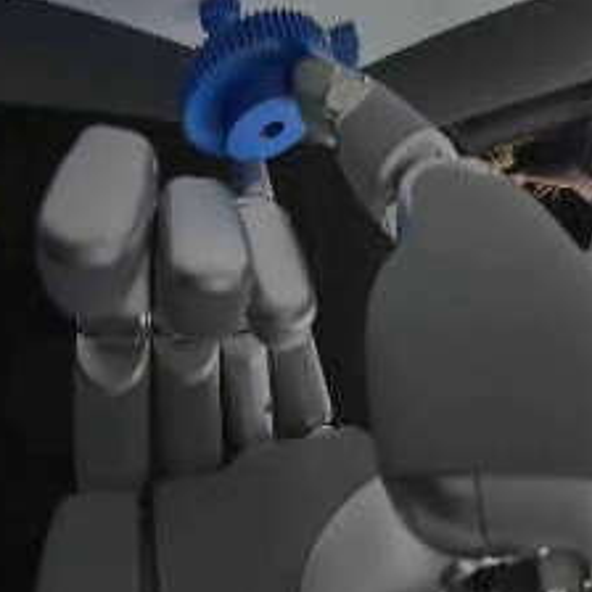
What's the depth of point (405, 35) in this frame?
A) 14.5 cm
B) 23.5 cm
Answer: B
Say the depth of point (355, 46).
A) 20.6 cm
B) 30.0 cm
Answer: A
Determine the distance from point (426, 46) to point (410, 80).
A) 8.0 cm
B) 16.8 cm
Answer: A
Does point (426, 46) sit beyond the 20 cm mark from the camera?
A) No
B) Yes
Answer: B
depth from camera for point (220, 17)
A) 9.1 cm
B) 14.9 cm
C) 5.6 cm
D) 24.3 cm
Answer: B
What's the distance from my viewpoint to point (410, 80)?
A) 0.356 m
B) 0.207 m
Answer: A
